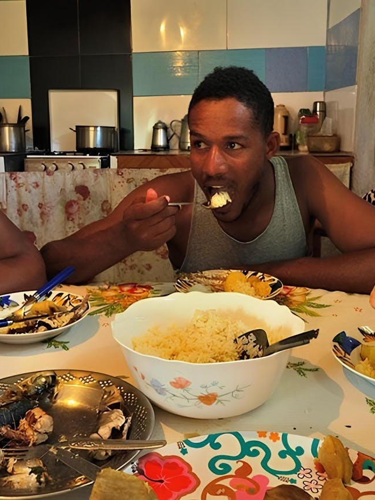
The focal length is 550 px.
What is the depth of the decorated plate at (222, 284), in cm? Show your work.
Endpoints: (177, 277), (283, 286)
Actual size ~ 28.9 cm
Size in pixels = sqrt((283 - 177)**2 + (286 - 277)**2) = 106 px
Distance from the camera = focal length * actual size / size in pixels = 550 * 28.9 / 106 = 150.0 cm
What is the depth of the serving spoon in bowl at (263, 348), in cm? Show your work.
Endpoints: (236, 347), (319, 332)
Actual size ~ 13.3 cm
Size in pixels = sqrt((319 - 236)**2 + (347 - 332)**2) = 84 px
Distance from the camera = focal length * actual size / size in pixels = 550 * 13.3 / 84 = 87.1 cm
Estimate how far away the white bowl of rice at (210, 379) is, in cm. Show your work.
Endpoints: (110, 329), (308, 329)
Actual size ~ 31.6 cm
Size in pixels = 308 - 110 = 198 px
Distance from the camera = focal length * actual size / size in pixels = 550 * 31.6 / 198 = 87.8 cm
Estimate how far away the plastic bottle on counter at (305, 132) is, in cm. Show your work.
Endpoints: (311, 115), (304, 153)
Actual size ~ 32.1 cm
Size in pixels = sqrt((311 - 304)**2 + (153 - 115)**2) = 39 px
Distance from the camera = focal length * actual size / size in pixels = 550 * 32.1 / 39 = 452.7 cm
